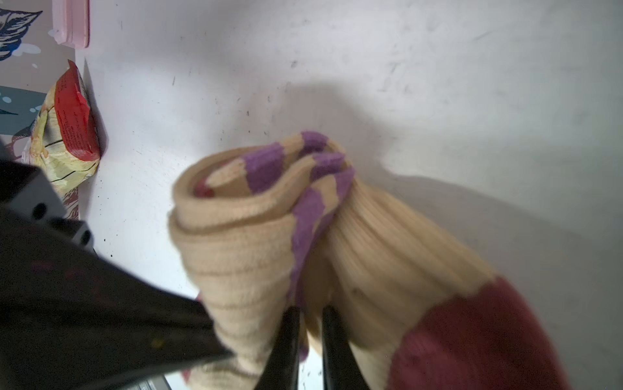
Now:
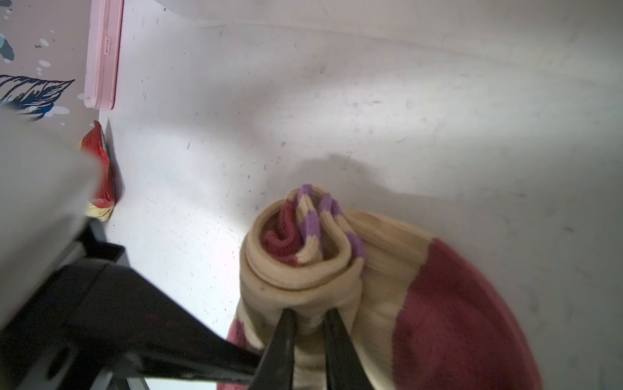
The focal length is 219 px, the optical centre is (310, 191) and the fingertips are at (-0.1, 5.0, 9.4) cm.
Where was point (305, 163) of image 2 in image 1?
[325, 87]
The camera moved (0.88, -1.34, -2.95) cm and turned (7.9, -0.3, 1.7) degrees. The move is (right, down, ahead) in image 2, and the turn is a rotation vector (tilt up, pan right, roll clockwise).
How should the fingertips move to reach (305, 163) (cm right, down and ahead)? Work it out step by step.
Match in image 1: (325, 87)
Lens distortion: small
Without the rotation = (325, 87) rotated by (-7.9, 0.3, -1.7) degrees = (323, 122)
Disparity in y = 122 - 163 = -41 px
Pixels from centre = 122 - 191 = -69 px
Depth = (focal length * move down - pixels from centre * move ahead) / disparity = (219 * (-1.34) - (-69) * (-2.95)) / (-41) = (-293.46 - 203.55) / (-41) = -497.01 / (-41) = 12.1 cm
Right of the camera = (x - centre x) * depth / focal length = (305 - 310) * 12.1 / 219 = -0.3 cm
Down from the camera = (y - centre y) * depth / focal length = (163 - 191) * 12.1 / 219 = -1.5 cm
Offset = (right, down, depth) - fingertips = (-0.3, -1.5, 12.1) - (-0.1, 5.0, 9.4) = (-0.2, -6.5, 2.7) cm
Would closing now pinch that exact spot? no
